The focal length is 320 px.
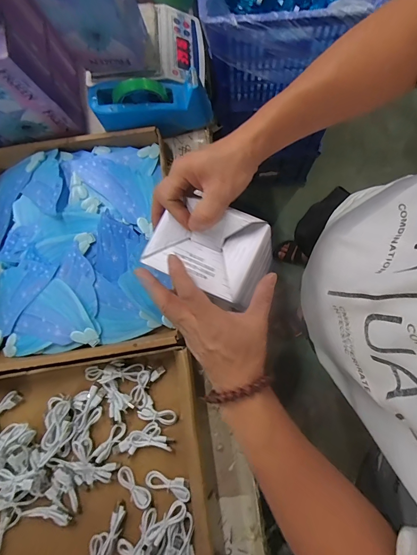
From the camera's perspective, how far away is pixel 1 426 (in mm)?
602

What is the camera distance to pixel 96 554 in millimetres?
558

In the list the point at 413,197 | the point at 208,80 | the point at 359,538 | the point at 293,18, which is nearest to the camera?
the point at 413,197

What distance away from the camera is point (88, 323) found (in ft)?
1.838

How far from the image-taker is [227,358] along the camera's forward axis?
1.020 feet

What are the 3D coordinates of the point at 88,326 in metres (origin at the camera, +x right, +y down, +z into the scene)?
(-0.188, 0.071, 0.560)

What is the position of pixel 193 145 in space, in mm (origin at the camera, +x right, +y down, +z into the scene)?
(-28, -260, 605)

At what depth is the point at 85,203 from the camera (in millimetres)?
557

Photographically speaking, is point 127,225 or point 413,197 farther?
point 127,225

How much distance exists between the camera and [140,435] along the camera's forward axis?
564mm

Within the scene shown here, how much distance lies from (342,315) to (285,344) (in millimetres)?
981

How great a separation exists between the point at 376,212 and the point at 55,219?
48.8 cm

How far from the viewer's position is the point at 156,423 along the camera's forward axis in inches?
22.08

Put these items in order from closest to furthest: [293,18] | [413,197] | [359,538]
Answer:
[413,197], [359,538], [293,18]

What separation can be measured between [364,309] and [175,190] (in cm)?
20.8

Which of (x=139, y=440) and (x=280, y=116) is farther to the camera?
(x=139, y=440)

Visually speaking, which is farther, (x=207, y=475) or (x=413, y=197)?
(x=207, y=475)

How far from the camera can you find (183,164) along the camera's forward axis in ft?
0.984

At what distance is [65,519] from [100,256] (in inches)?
15.36

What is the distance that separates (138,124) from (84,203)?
0.579 ft

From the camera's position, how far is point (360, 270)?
0.284 meters

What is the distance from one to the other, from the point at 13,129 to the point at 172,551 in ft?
2.429

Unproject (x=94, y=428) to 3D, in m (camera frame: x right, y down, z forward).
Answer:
(-0.176, 0.234, 0.580)
